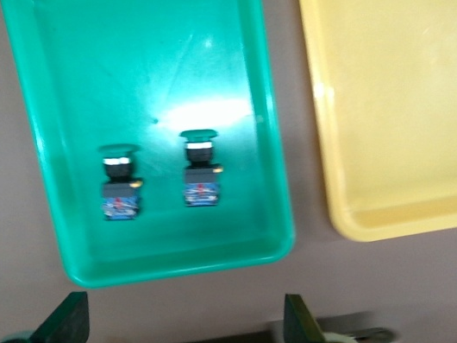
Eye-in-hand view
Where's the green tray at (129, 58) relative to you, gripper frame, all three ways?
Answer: left: 7.4 centimetres / up: 16.7 centimetres / forward: 21.0 centimetres
